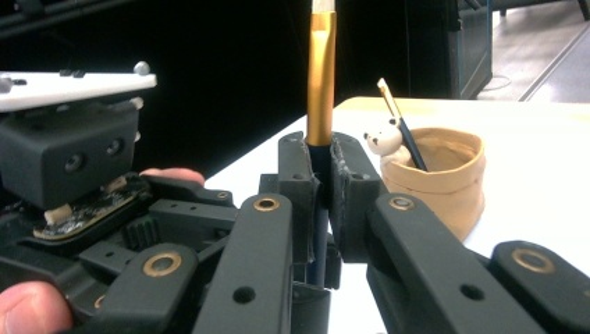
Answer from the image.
Question: Less than 50 centimetres between the lens and the tan pouch at 437,173? Return a boolean.
Answer: true

Question: Is it pixel 550,194 or pixel 522,132 that's closer to the camera?
Answer: pixel 550,194

Question: What is the depth value of pixel 246,68, in centimeters?
Answer: 107.8 centimetres

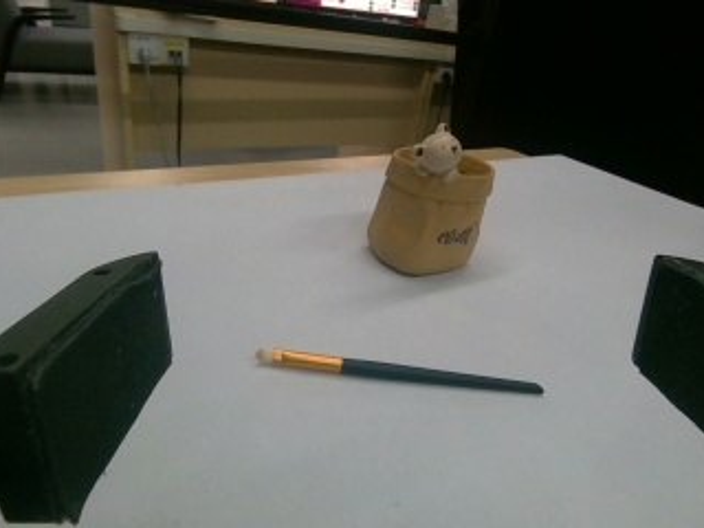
Question: Less than 10 centimetres between the lens and pixel 652,434? Return a boolean.
Answer: false

Question: Is it pixel 146,465 or the pot at 427,210 that's closer to the camera?
Answer: pixel 146,465

Question: What is the depth value of pixel 566,447, in centimeters?
Answer: 22.3 centimetres

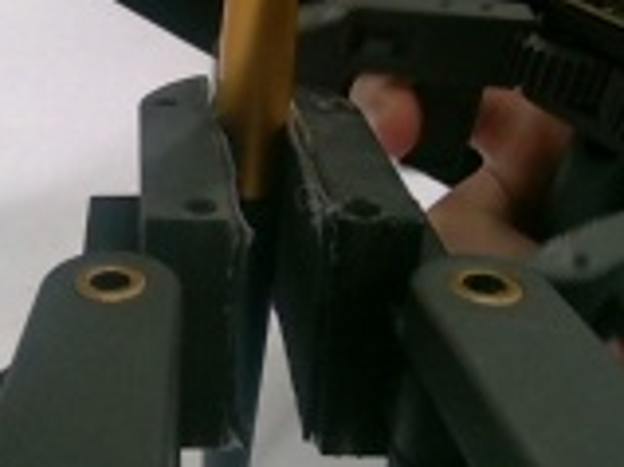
Question: Less than 15 centimetres between the lens and pixel 370,237? Return a boolean.
Answer: true

Question: Is it pixel 323,304 or pixel 308,25 that's closer to the camera?
Answer: pixel 323,304

Question: What is the depth value of pixel 264,64, in centimeters?
Answer: 9.5 centimetres

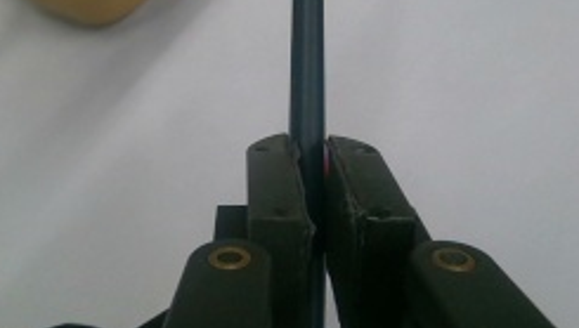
Question: Less than 30 centimetres between the lens and pixel 29,284? Return a boolean.
Answer: true

Question: Is it pixel 426,208 or pixel 133,312 that's closer to the camera?
Answer: pixel 133,312

Question: What is the depth value of pixel 138,161, in centimeters?
Answer: 16.4 centimetres

